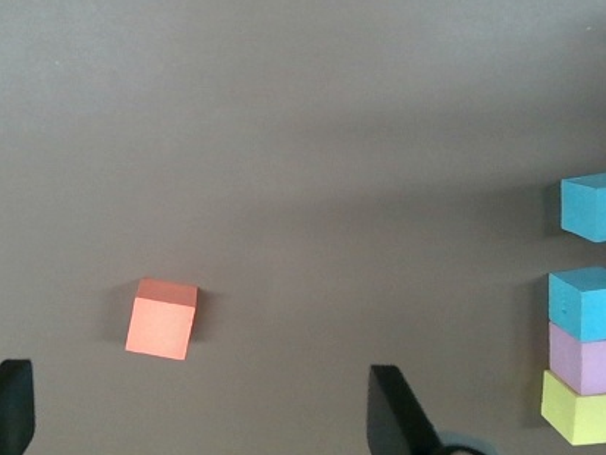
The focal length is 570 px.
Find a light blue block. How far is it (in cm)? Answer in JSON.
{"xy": [593, 301], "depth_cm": 60.1}
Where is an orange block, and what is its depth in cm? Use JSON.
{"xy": [163, 308], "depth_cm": 58.0}
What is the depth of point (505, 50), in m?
0.60
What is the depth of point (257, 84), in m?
0.60
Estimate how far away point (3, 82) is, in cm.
58.7
